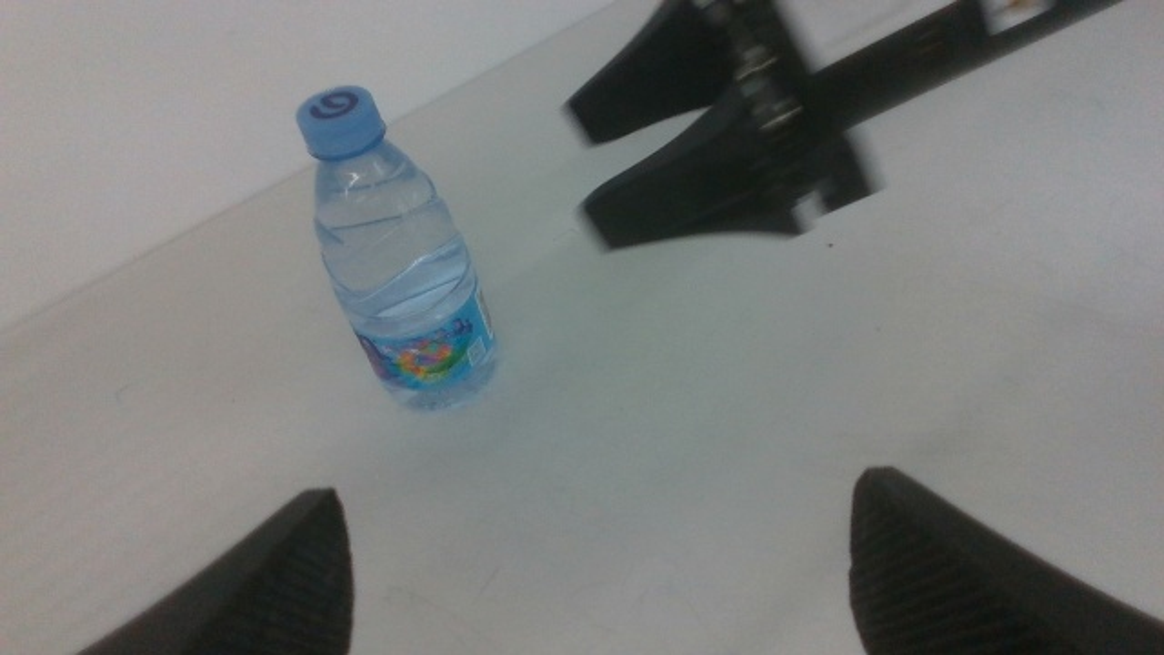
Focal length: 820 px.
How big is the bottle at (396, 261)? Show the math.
Actual span ≈ 16.3 cm
Edges: (313, 96), (465, 399)
Apparent span = sqrt((465 - 313)^2 + (399 - 96)^2) = 339 px
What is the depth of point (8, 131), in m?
0.485
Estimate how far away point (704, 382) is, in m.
0.410
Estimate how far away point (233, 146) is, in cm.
57.7
